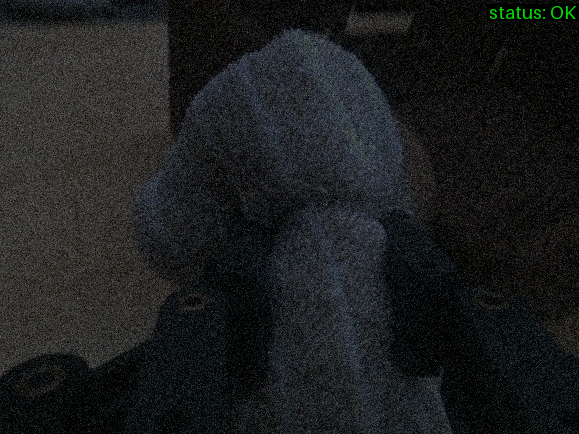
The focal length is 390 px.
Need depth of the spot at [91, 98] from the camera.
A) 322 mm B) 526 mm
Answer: A) 322 mm
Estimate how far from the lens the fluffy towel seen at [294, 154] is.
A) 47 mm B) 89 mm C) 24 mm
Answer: B) 89 mm
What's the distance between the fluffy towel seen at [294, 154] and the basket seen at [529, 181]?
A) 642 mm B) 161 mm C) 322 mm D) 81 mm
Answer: C) 322 mm
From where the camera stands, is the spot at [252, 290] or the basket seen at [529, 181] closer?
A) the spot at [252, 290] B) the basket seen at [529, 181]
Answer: A) the spot at [252, 290]
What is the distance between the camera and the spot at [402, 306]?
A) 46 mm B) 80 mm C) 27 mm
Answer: B) 80 mm
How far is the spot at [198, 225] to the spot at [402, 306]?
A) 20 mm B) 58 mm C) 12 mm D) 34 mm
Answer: B) 58 mm
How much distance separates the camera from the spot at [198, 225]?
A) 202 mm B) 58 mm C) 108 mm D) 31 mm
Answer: C) 108 mm
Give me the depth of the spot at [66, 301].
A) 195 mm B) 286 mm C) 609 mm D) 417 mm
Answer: A) 195 mm
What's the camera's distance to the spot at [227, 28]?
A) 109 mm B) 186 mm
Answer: B) 186 mm
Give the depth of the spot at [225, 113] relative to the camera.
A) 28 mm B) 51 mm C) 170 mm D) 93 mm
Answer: D) 93 mm
